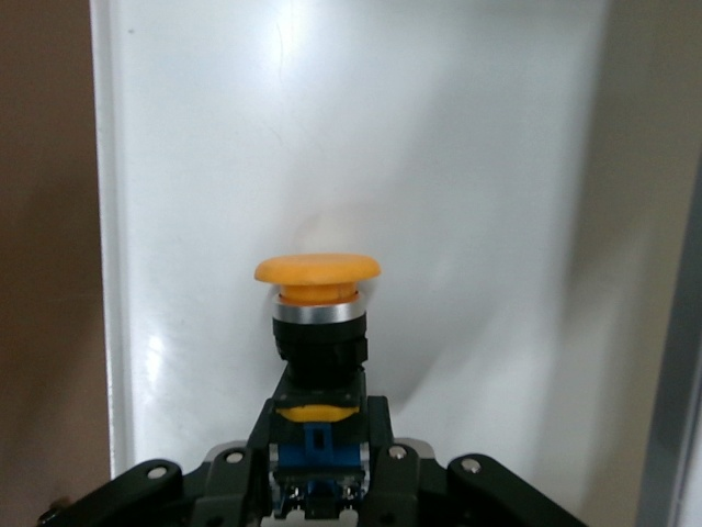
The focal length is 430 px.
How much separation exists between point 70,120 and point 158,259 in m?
0.223

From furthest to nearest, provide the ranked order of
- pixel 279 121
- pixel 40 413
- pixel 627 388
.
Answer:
1. pixel 40 413
2. pixel 627 388
3. pixel 279 121

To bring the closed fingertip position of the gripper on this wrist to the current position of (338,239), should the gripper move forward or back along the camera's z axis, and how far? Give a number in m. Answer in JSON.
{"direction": "forward", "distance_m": 0.042}

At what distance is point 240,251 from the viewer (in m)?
0.209

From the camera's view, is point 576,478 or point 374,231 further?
point 576,478

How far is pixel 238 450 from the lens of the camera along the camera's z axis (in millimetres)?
119

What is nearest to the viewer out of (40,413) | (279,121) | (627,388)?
(279,121)

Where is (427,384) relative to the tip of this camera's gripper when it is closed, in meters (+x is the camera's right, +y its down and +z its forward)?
(0.049, 0.003, 0.058)

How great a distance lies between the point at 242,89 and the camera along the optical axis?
7.60 inches

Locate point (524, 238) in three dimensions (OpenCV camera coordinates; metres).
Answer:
(0.084, -0.013, 0.208)

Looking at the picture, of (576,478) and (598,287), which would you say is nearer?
(598,287)

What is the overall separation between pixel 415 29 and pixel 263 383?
187 mm

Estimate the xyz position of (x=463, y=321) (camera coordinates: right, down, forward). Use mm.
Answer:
(56, 28, 215)

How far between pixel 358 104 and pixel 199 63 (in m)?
0.075

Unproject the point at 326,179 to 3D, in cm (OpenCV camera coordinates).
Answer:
(-1.3, -4.1, 20.1)

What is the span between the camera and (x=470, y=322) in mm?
216

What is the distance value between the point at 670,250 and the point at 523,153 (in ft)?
0.286

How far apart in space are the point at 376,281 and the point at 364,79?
0.308ft

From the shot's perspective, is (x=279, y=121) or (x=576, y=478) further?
(x=576, y=478)

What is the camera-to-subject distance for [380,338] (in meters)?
0.216

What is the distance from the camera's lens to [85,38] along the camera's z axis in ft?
1.092

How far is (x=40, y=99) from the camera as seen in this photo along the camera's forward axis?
1.116ft

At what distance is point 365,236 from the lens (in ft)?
0.672

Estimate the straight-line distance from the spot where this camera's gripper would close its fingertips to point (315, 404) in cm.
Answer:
4.1

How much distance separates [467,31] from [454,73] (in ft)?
0.060

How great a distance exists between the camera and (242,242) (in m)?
0.208

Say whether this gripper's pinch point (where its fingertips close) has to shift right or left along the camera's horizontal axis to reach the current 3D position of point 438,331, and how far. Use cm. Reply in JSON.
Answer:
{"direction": "right", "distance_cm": 5.4}
